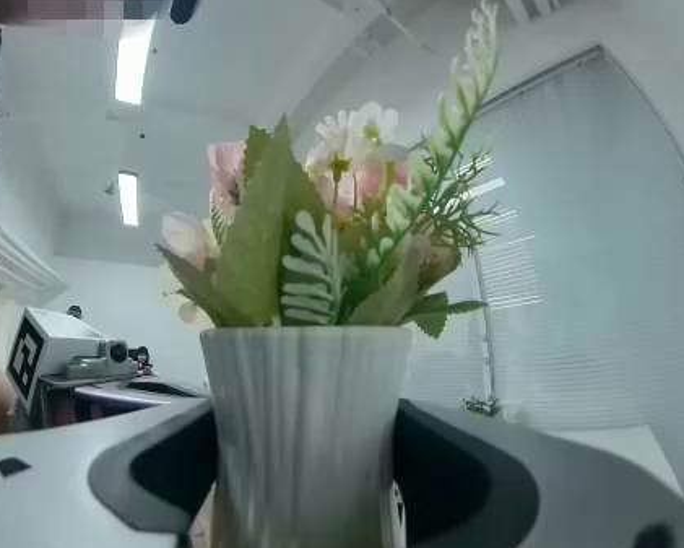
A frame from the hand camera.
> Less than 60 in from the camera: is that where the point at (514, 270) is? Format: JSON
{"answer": true}
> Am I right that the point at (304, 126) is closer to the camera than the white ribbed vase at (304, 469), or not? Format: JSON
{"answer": false}
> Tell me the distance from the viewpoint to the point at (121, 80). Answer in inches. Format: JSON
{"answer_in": 37.8}
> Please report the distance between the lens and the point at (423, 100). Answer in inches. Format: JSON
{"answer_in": 58.7}
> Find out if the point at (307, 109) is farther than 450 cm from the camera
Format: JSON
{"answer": false}
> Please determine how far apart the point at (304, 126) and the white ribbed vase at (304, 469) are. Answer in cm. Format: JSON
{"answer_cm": 302.7}
